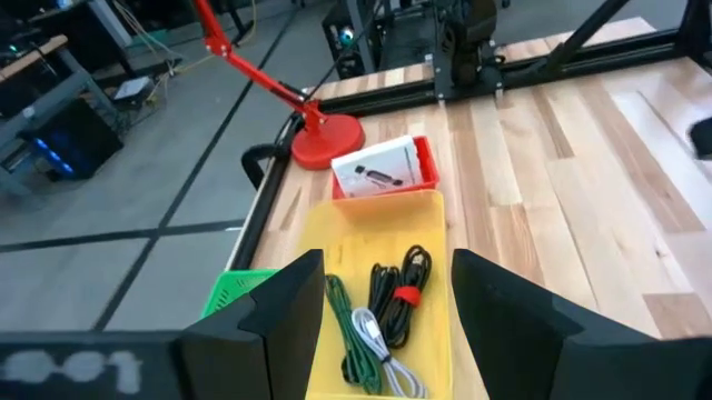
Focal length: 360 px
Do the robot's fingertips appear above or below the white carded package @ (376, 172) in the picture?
below
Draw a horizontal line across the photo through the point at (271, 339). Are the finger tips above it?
yes
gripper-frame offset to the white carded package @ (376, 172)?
right 1.5 cm; down 8.0 cm; forward 40.5 cm
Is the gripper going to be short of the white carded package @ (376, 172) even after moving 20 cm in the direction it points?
yes
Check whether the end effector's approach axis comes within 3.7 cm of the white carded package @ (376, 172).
no
